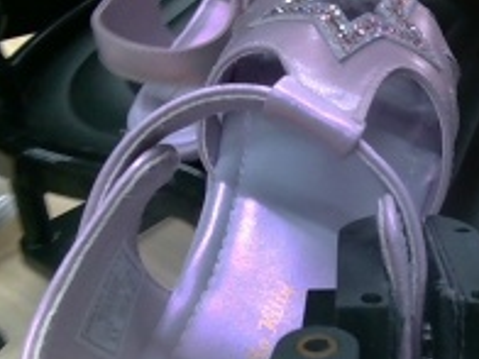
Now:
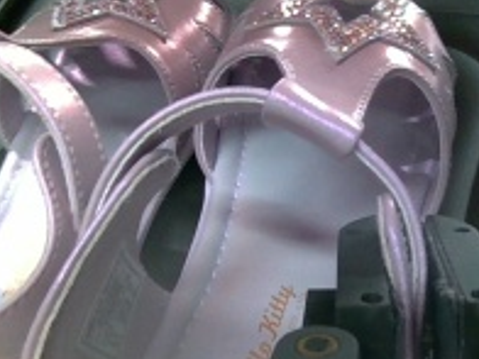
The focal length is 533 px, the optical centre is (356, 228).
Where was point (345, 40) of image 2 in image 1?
moved
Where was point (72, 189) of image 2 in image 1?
out of view
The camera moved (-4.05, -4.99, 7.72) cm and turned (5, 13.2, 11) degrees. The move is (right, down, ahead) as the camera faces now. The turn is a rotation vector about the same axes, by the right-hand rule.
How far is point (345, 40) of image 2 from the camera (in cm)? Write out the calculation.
In image 1: it moved, so can't triangulate
Depth ≈ 12.1 cm
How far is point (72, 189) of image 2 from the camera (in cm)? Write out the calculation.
In image 1: out of view, so can't triangulate
Depth ≈ 9.5 cm
